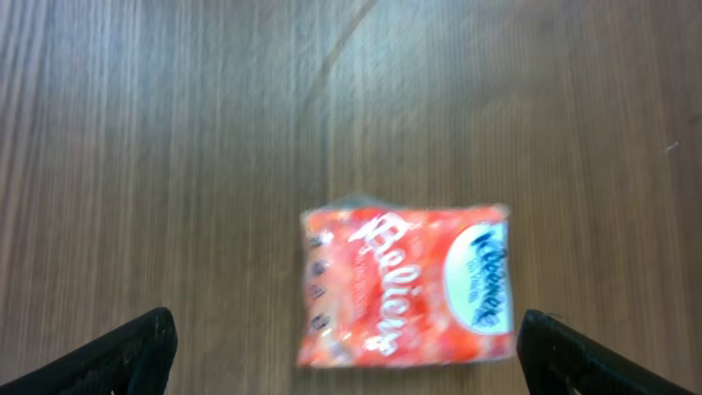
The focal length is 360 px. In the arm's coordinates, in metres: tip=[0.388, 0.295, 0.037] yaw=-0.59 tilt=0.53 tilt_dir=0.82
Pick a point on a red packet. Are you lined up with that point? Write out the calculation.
Red packet: pixel (408, 294)
Where the gripper would land: (342, 314)
Error right in the image: about 0.021 m
Error up in the image: about 0.006 m
Image right, in the arm's axes = (cos(yaw), sin(yaw)) = (cos(-0.59), sin(-0.59)) = (0.831, -0.556)
Image up, in the arm's axes = (-sin(yaw), cos(yaw)) = (0.556, 0.831)
Move = error right * image right + error up * image up = 0.021 * (0.831, -0.556) + 0.006 * (0.556, 0.831) = (0.021, -0.007) m
Target = tip + move = (0.388, 0.295) + (0.021, -0.007) = (0.409, 0.288) m
Distance to move = sqrt(0.021^2 + (-0.007)^2) = 0.022 m
Lined up (within 0.02 m)? 0.022 >= 0.02, so no
